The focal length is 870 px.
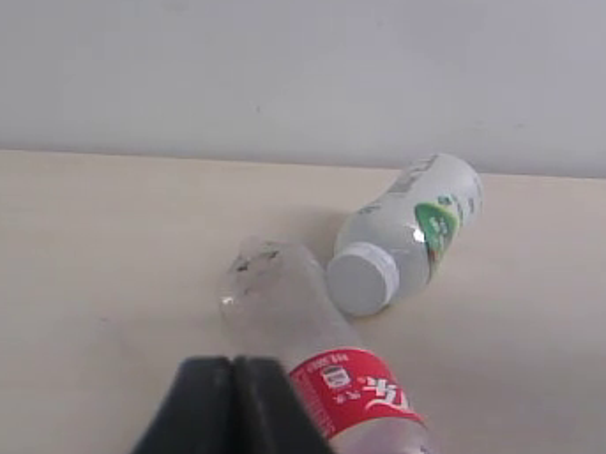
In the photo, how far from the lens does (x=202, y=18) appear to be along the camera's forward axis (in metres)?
0.669

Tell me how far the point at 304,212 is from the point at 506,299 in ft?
0.522

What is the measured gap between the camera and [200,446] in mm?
91

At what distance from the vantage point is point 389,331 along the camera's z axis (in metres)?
0.540

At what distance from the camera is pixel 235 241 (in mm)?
606

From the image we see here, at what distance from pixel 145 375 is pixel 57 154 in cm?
28.0

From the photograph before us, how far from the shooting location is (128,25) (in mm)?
656

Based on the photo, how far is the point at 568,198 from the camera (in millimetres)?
771

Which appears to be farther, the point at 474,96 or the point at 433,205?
the point at 474,96

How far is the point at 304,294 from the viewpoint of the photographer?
0.548m

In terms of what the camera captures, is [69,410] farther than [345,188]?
No

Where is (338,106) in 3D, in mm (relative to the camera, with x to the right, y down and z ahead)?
(30, -103, 746)

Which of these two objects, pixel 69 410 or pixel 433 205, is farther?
pixel 433 205

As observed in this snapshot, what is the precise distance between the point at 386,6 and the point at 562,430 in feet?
1.205

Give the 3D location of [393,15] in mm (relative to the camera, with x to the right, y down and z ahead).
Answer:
(73, -173, 711)

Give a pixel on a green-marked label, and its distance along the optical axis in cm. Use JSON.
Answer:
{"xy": [405, 235], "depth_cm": 54.0}

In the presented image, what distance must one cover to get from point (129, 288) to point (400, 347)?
16.7cm

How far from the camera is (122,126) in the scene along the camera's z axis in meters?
0.701
